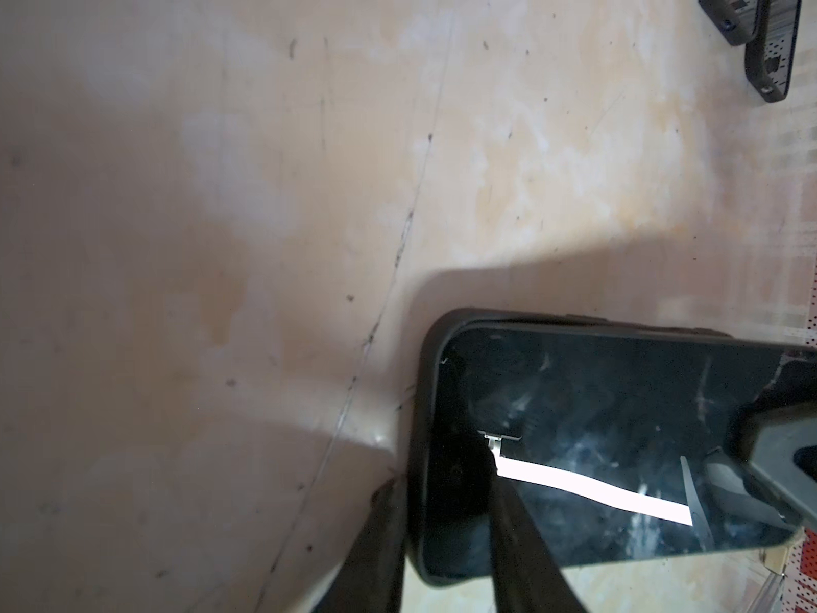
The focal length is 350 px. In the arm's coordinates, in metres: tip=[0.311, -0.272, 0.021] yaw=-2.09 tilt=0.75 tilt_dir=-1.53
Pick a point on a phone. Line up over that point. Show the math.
Phone: at (616, 424)
Where the gripper would land: (447, 503)
Error right in the image ≈ 0.048 m
Error up in the image ≈ 0.015 m
Image right, in the arm's axes = (cos(yaw), sin(yaw)) = (cos(-2.09), sin(-2.09)) = (-0.496, -0.868)
Image up, in the arm's axes = (-sin(yaw), cos(yaw)) = (0.868, -0.496)
Move = error right × image right + error up × image up = 0.048 × (-0.496, -0.868) + 0.015 × (0.868, -0.496) = (-0.011, -0.049) m
Target = tip + move = (0.311, -0.272) + (-0.011, -0.049) = (0.300, -0.321) m
Distance to move = √((-0.011)² + (-0.049)²) = 0.050 m
Lined up before moving (within 0.02 m)? 0.050 ≥ 0.02, so no
